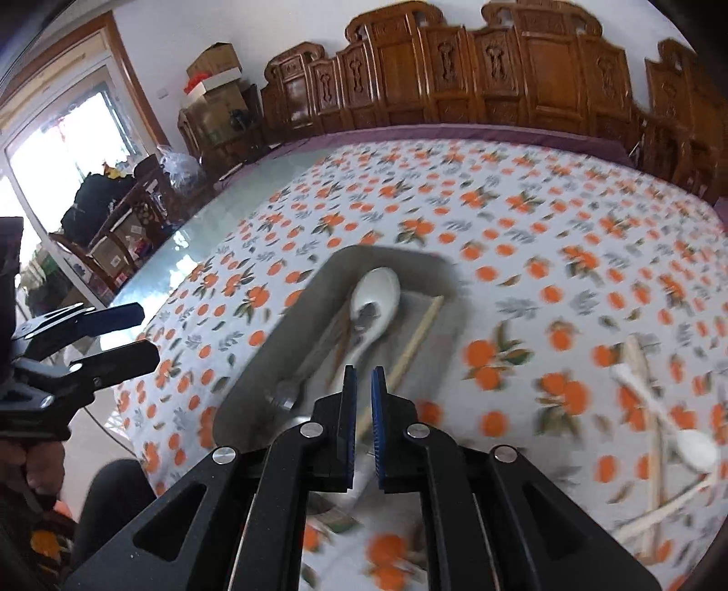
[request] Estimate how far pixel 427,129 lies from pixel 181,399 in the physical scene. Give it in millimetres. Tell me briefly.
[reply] Approximately 1204 mm.
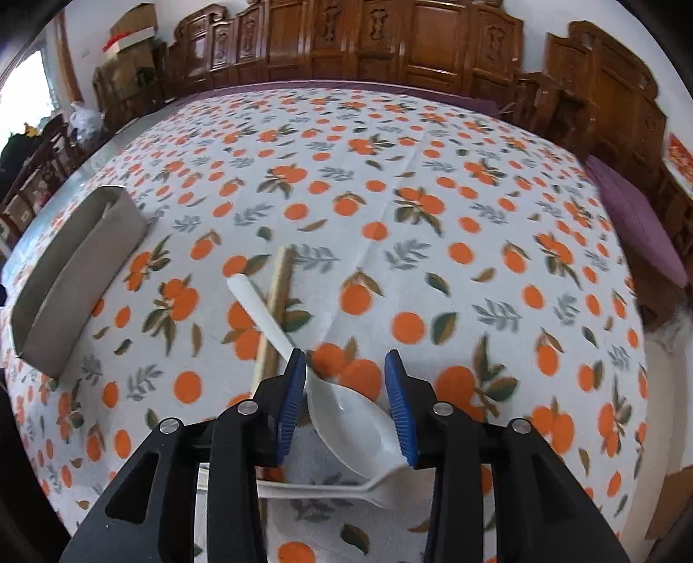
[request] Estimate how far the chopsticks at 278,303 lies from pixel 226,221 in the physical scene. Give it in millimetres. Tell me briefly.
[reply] Approximately 108 mm.
